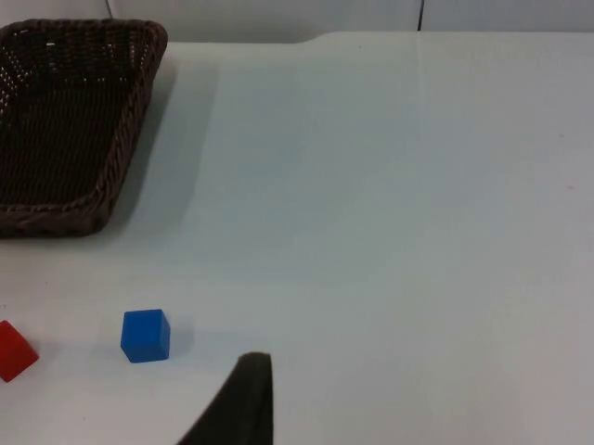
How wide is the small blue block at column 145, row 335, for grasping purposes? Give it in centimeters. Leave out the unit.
3.8
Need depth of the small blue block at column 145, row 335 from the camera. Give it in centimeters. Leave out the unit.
41.6
